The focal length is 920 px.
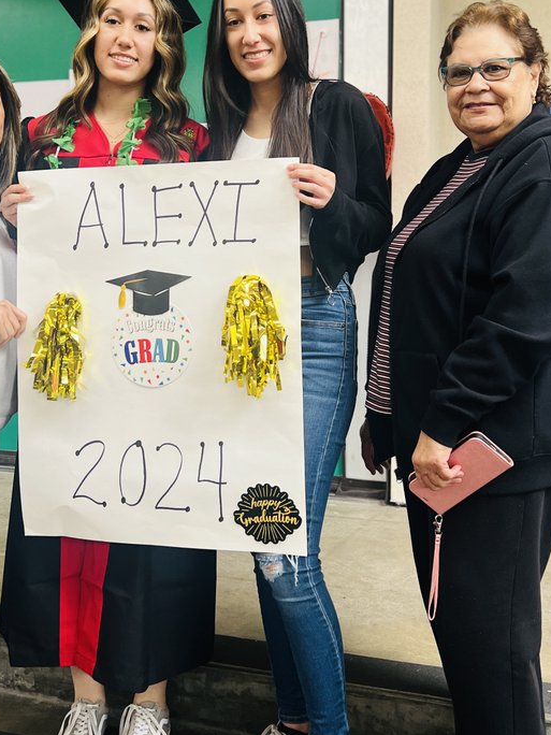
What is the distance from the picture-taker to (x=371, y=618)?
7.90ft

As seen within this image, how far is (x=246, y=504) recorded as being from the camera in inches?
66.3

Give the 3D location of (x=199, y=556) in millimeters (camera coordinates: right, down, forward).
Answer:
(-158, 382, 1927)

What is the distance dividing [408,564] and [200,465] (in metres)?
1.29

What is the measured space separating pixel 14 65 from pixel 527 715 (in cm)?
323

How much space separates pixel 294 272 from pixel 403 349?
0.77 ft

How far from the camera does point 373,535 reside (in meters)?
3.12

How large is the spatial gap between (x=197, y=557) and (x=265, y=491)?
1.09ft

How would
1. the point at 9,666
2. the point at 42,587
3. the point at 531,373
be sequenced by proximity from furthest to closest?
the point at 9,666
the point at 42,587
the point at 531,373

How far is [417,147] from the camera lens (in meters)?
3.32

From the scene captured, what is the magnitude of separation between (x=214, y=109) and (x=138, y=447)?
0.67m

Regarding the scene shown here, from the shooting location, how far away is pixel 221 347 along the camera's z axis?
1674mm

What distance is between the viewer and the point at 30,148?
1806mm

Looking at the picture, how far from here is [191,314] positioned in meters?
1.69

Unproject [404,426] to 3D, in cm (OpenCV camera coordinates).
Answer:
(23, 10, 167)

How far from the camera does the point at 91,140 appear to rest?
5.78 feet

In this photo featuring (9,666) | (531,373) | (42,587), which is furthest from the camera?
(9,666)

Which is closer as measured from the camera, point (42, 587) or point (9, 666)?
point (42, 587)

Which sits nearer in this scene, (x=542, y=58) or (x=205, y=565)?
(x=542, y=58)

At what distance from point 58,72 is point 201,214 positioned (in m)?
2.40

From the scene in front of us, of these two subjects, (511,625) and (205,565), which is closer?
(511,625)

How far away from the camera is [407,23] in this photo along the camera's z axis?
3.26 m

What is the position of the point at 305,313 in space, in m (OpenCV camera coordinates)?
(0.05, -0.10, 1.70)
